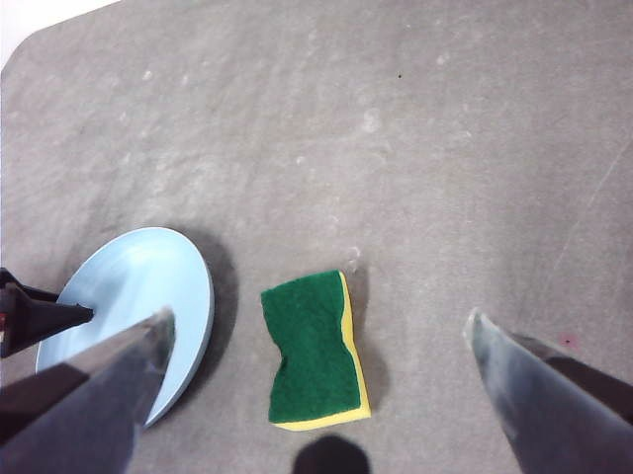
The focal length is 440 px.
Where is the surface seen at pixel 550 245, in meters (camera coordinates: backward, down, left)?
(-0.304, 0.006, -0.153)

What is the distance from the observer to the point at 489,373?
12.0 centimetres

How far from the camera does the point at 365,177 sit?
0.391 metres

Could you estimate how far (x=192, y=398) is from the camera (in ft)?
1.221

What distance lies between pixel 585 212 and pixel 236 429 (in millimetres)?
296

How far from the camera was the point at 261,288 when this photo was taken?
389mm

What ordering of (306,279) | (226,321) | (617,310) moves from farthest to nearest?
(226,321) > (306,279) > (617,310)

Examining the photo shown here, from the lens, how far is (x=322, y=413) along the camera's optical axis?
28.8 cm

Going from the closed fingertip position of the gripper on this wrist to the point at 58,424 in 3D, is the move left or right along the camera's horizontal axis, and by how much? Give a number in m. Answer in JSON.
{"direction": "left", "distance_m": 0.048}

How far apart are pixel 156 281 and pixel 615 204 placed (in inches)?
15.33

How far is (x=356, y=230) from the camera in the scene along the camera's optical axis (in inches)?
14.68

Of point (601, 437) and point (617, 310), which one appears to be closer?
point (601, 437)

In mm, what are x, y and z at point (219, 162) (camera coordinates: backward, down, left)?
(-478, -79, 113)

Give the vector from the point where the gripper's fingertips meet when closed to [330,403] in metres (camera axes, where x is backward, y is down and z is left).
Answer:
(-0.154, 0.082, -0.004)

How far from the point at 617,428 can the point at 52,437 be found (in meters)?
0.099

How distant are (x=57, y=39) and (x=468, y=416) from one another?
2.895ft

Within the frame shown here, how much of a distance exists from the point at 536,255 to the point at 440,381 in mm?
108

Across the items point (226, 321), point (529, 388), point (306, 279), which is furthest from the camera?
point (226, 321)

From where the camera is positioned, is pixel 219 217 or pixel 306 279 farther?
pixel 219 217

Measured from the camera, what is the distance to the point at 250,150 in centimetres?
46.6

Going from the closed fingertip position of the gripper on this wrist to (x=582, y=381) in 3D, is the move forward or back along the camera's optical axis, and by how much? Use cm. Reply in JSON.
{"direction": "back", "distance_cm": 4.4}

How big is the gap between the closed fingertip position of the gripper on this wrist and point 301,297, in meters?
0.195

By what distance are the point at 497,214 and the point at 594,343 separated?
0.105m

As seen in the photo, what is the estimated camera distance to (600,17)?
1.178 ft

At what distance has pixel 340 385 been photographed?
29.0cm

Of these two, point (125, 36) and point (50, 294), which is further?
point (125, 36)

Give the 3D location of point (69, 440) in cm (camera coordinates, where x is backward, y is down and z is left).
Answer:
(-8.4, 3.9, 4.8)
